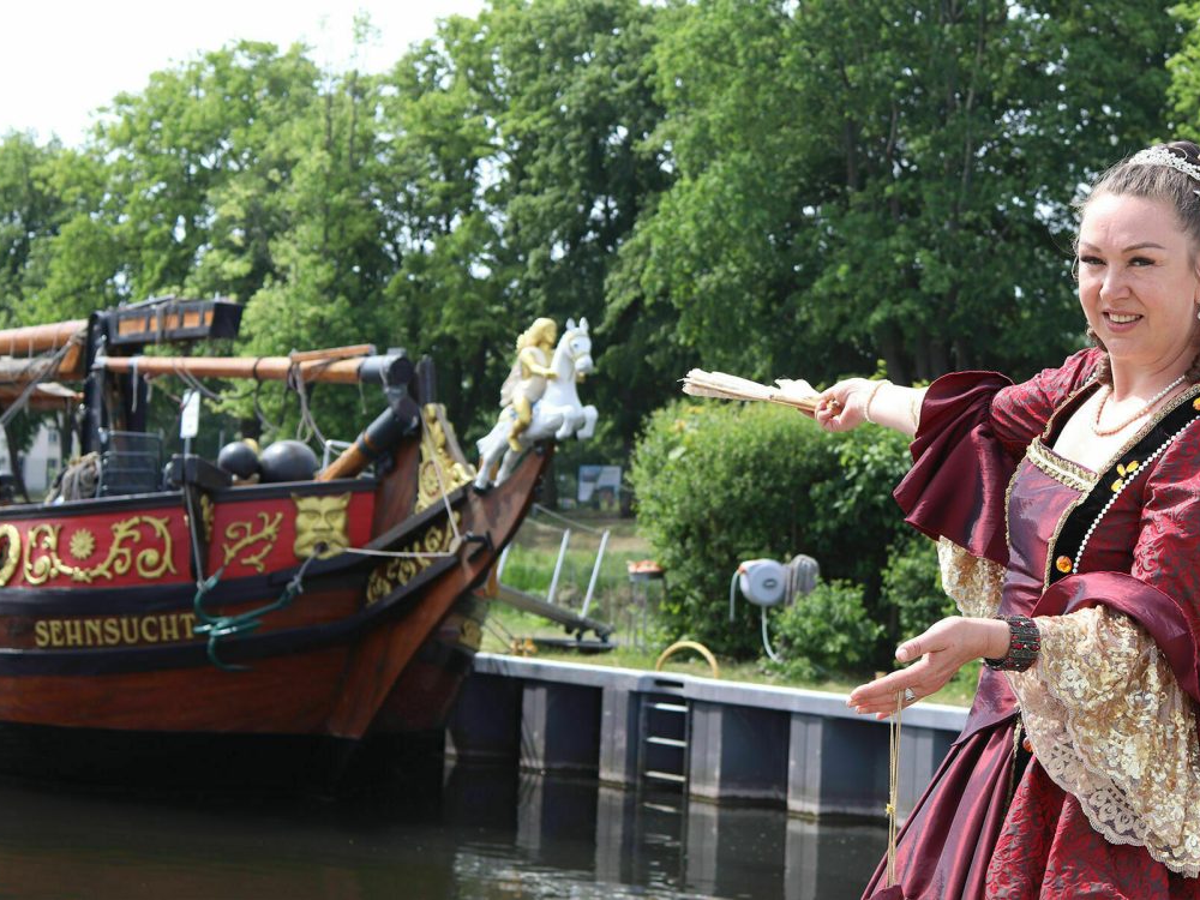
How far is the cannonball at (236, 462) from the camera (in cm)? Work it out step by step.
Endpoints: (217, 460), (259, 460)
Physical size ≈ 31.0 cm
Size in pixels = 259 − 217 = 42 px
Focal length ≈ 1730 px
Distance from the camera = focal length × physical size / size in pixels = 1730 × 31.0 / 42 = 1276.9 cm
